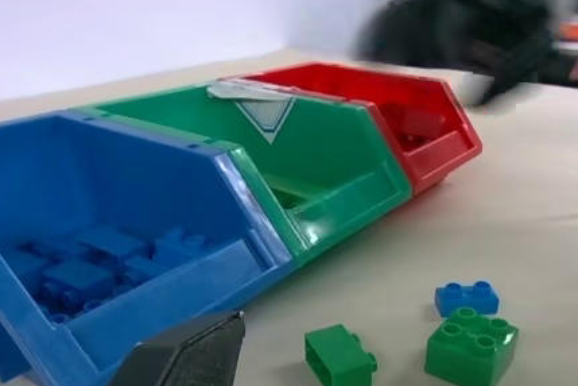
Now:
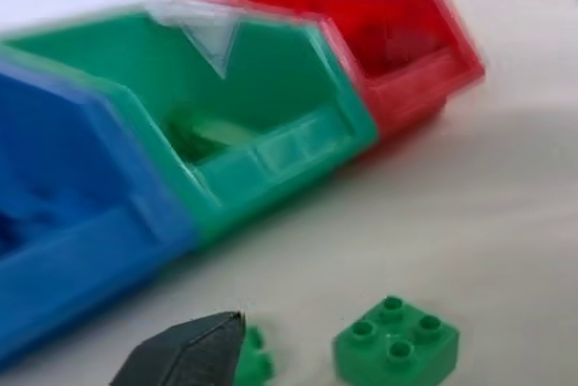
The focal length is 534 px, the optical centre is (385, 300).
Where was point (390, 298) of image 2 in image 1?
[462, 309]
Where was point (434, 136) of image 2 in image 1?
[442, 198]
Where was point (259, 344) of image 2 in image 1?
[361, 346]
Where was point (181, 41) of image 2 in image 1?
[231, 111]
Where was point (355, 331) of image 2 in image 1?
[446, 331]
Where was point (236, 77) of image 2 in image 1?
[287, 143]
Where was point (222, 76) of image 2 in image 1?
[271, 141]
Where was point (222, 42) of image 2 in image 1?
[275, 114]
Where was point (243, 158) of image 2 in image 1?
[316, 207]
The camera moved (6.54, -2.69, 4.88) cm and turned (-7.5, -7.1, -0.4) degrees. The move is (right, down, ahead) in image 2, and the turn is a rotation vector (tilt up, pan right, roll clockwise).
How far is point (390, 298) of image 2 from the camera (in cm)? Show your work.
Match in image 1: (462, 309)
Lens distortion: small
With the camera's turn undone = (462, 309) rotated by (7.5, 7.1, 0.4) degrees = (532, 239)
Shift in x = 532 - 390 = 142 px
Pixels from centre = 532 - 385 = 147 px
Depth = (focal length * move right - pixels from centre * move ahead) / shift = (534 * 6.54 - 147 * 4.88) / 142 = (3492.36 - 717.36) / 142 = 2775 / 142 = 19.5 cm
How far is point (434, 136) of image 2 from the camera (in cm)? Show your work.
Match in image 1: (442, 198)
Lens distortion: small
With the camera's turn undone = (442, 198) rotated by (7.5, 7.1, 0.4) degrees = (515, 121)
Shift in x = 515 - 434 = 81 px
Pixels from centre = 515 - 385 = 130 px
Depth = (focal length * move right - pixels from centre * move ahead) / shift = (534 * 6.54 - 130 * 4.88) / 81 = (3492.36 - 634.4) / 81 = 2857.96 / 81 = 35.3 cm
